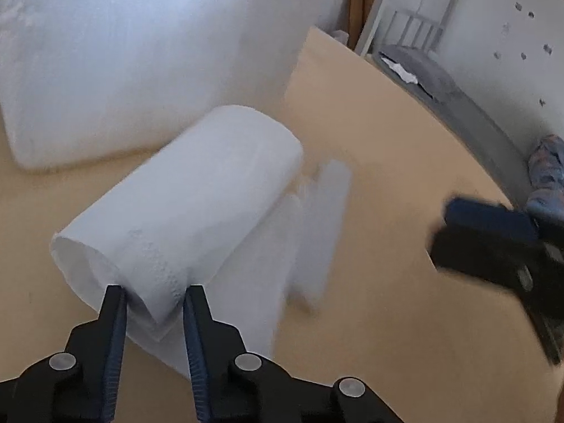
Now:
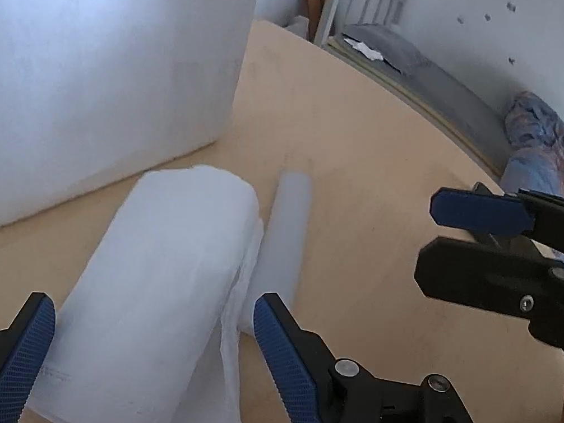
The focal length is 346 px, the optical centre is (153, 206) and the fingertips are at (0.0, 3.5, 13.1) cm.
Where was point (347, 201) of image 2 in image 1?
[380, 195]
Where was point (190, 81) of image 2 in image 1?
[256, 59]
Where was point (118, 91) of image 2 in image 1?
[192, 52]
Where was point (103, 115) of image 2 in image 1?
[175, 72]
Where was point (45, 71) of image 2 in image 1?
[132, 20]
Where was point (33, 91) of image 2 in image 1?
[118, 35]
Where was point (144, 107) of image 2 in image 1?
[211, 72]
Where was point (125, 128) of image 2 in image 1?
[191, 88]
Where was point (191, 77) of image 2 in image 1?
[256, 50]
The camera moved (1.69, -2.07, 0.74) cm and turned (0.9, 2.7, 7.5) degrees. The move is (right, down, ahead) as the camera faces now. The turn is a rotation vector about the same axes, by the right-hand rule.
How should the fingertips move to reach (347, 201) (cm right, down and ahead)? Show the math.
In image 1: (380, 195)
Lens distortion: too large to triangulate
Depth ≈ 19.7 cm
Right of the camera ≈ 12.5 cm
Down from the camera ≈ -0.3 cm
Offset = (right, down, depth) - fingertips = (12.5, -0.3, 19.7) - (0.0, 3.5, 13.1) = (12.5, -3.8, 6.6) cm
Between the fingers? no
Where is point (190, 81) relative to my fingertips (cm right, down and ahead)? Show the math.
In image 1: (256, 59)
Lens distortion: too large to triangulate
Depth ≈ 16.5 cm
Right of the camera ≈ 1.9 cm
Down from the camera ≈ -6.3 cm
Offset = (right, down, depth) - fingertips = (1.9, -6.3, 16.5) - (0.0, 3.5, 13.1) = (1.9, -9.8, 3.4) cm
Between the fingers? no
